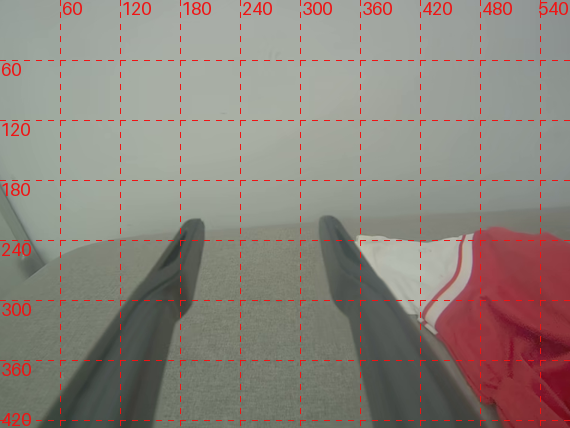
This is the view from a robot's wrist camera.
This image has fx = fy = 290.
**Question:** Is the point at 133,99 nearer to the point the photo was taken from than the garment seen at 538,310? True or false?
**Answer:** False.

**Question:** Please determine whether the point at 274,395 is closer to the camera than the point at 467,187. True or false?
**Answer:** True.

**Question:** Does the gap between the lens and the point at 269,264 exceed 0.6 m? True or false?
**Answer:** False.

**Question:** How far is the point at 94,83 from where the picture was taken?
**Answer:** Its depth is about 0.530 m.

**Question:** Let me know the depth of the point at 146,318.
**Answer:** 0.070 m, roughly.

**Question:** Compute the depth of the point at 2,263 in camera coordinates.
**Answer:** It's about 0.618 m away.

